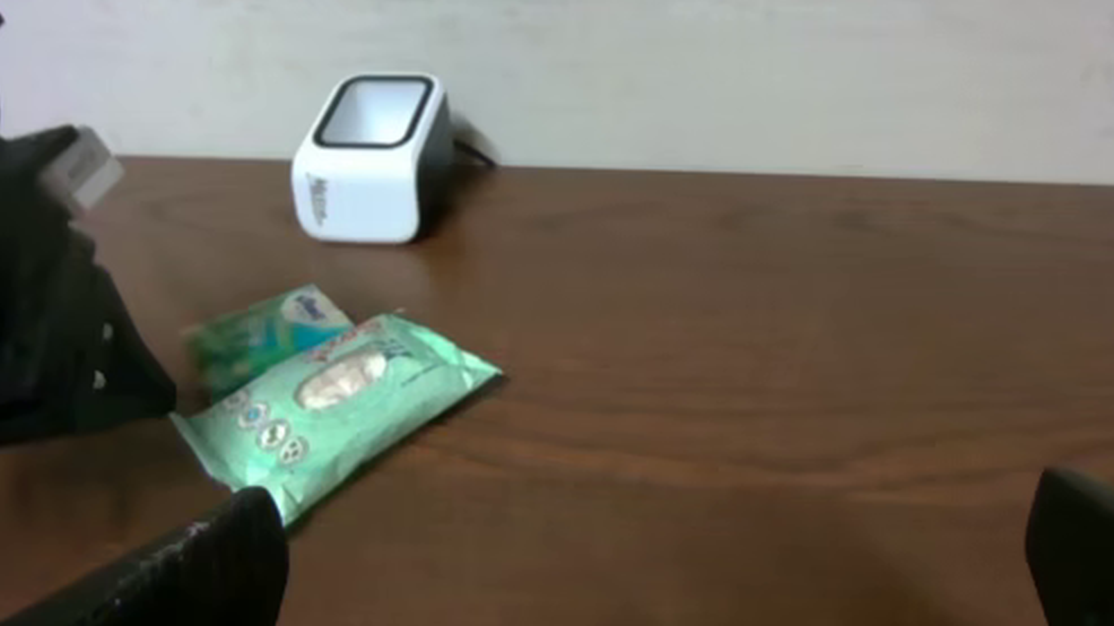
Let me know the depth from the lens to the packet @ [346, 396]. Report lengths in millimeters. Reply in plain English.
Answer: Approximately 327 millimeters.
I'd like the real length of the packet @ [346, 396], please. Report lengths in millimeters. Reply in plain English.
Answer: Roughly 111 millimeters.
